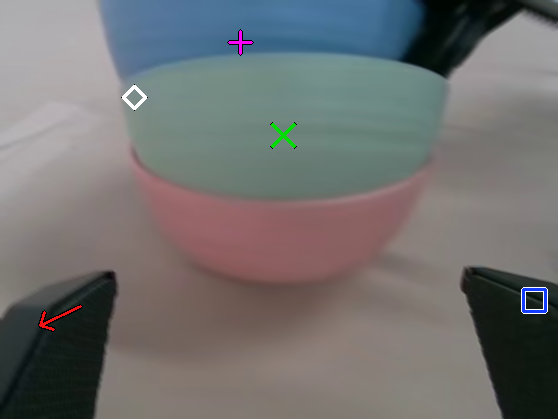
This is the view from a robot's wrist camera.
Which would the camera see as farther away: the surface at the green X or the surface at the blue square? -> The surface at the green X
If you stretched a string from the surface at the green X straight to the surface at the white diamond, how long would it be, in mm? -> 60 millimetres
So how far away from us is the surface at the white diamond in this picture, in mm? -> 193 millimetres
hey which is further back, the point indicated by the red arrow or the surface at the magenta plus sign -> The surface at the magenta plus sign
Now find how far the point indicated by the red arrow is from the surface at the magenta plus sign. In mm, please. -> 134 millimetres
